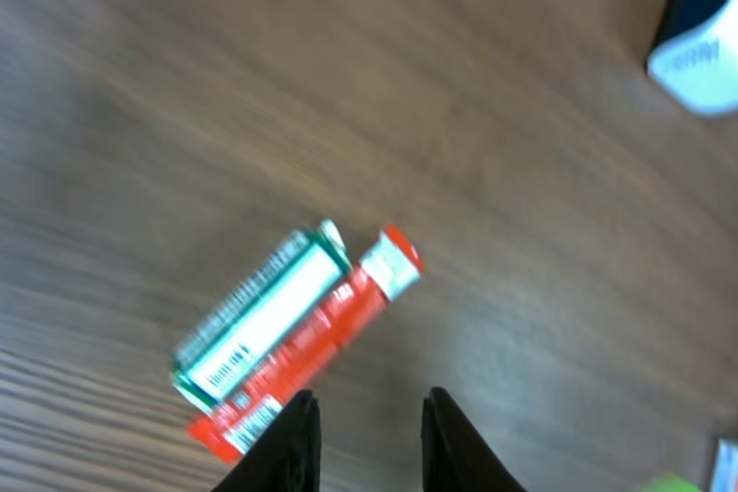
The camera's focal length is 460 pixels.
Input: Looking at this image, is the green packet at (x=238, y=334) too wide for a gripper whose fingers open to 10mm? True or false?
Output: true
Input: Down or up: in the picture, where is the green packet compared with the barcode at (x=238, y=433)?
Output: up
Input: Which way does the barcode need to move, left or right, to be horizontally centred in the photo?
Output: right
